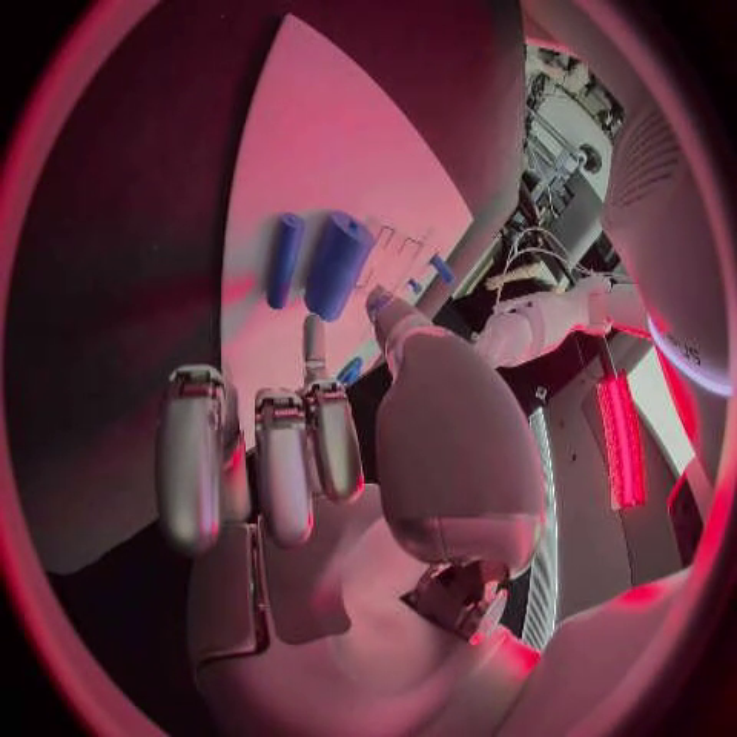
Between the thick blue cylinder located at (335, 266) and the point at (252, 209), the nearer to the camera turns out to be the point at (252, 209).
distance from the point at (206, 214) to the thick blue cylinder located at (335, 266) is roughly 8 cm
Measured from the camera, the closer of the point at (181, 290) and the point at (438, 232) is the point at (181, 290).
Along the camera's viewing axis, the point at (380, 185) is 13 cm out.
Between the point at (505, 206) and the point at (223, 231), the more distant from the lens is the point at (505, 206).
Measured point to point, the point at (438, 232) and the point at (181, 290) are 29 cm apart.
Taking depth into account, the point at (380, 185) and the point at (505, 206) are 52 cm apart.
